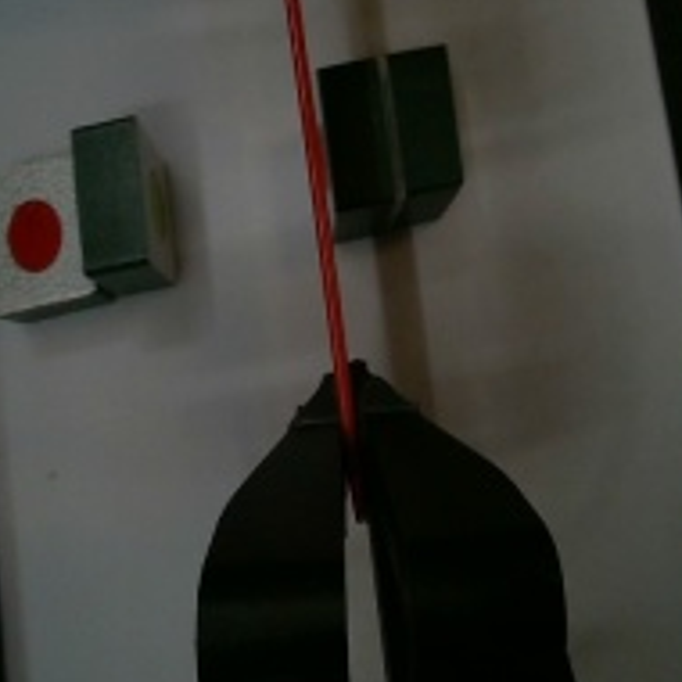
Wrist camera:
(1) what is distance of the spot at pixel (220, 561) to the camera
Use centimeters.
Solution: approximately 7.3 cm
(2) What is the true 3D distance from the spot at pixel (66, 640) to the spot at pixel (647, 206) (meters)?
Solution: approximately 0.255 m
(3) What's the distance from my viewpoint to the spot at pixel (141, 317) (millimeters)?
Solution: approximately 211 mm
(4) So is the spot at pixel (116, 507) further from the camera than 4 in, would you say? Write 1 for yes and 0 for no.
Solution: 1
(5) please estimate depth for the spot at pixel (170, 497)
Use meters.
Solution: approximately 0.210 m
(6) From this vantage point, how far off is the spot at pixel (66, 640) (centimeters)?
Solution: approximately 20.9 cm
